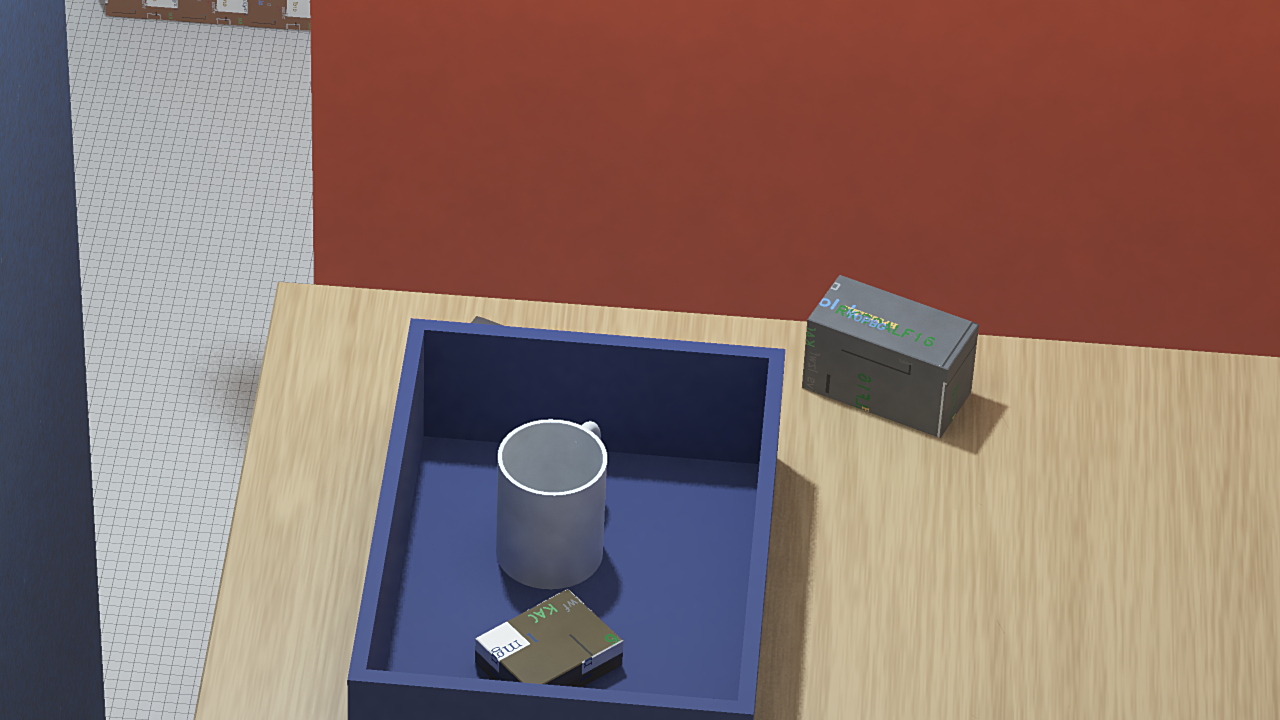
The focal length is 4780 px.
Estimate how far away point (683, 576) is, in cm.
377.7
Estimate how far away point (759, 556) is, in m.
3.63
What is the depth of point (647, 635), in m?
3.73
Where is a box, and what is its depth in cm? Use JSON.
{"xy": [551, 645], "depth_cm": 367.7}
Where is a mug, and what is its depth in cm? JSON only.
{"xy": [551, 503], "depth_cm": 369.8}
